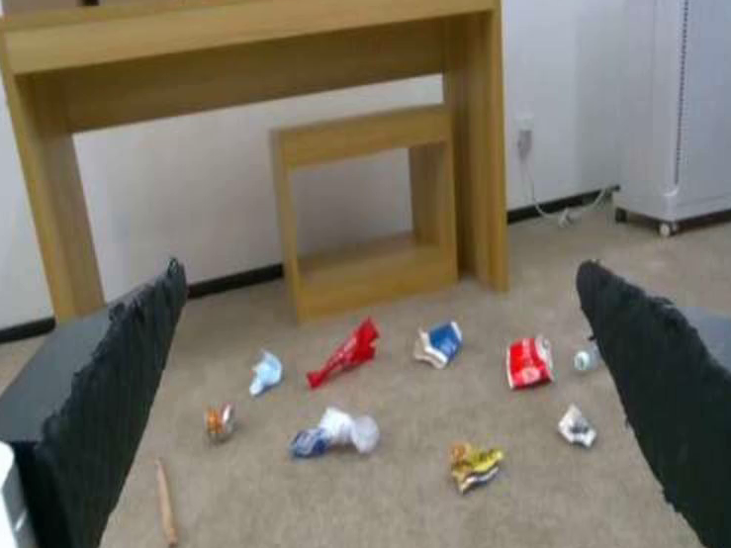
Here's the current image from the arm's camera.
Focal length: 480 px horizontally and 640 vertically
The spot at [221, 355] sits five feet from the camera.
Between the spot at [8, 333] and the red wrapper @ [347, 351], the distance is five feet.
The straight-line distance between the spot at [374, 16] and the spot at [122, 195] is four feet.
The spot at [694, 136] is at a depth of six feet.
The red wrapper @ [347, 351] lies at roughly four feet from the camera.
